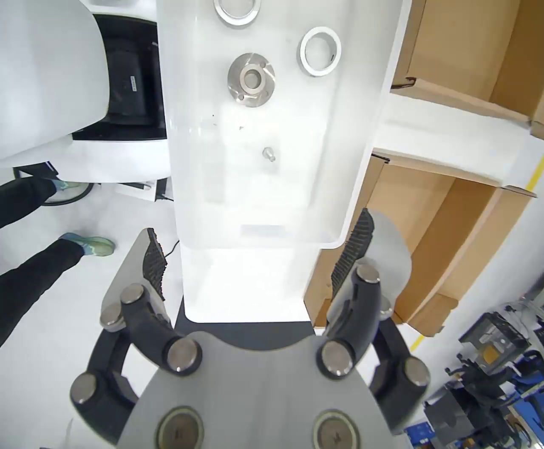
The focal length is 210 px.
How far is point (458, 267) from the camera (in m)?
0.48
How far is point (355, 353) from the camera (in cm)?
6.0
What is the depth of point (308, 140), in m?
0.28
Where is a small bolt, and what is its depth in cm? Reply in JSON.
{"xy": [268, 154], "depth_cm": 28.7}
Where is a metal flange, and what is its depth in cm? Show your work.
Position in the image: (250, 80)
Opposite edges: (227, 80), (275, 80)
Apparent size = 275 - 227 = 48 px
Physical size ~ 5.6 cm
Depth = focal length * physical size / apparent size = 210 * 5.6 / 48 = 24.5 cm
